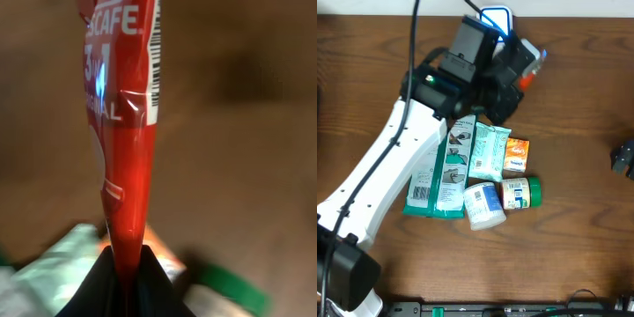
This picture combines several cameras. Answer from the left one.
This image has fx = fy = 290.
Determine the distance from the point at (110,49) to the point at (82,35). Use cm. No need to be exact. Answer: about 37 cm
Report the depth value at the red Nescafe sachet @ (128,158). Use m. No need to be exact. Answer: about 0.07 m
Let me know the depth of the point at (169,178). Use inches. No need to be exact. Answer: about 14 in
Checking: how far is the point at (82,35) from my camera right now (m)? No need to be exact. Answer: about 0.39 m
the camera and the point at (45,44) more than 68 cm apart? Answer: no
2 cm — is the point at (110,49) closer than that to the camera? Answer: no
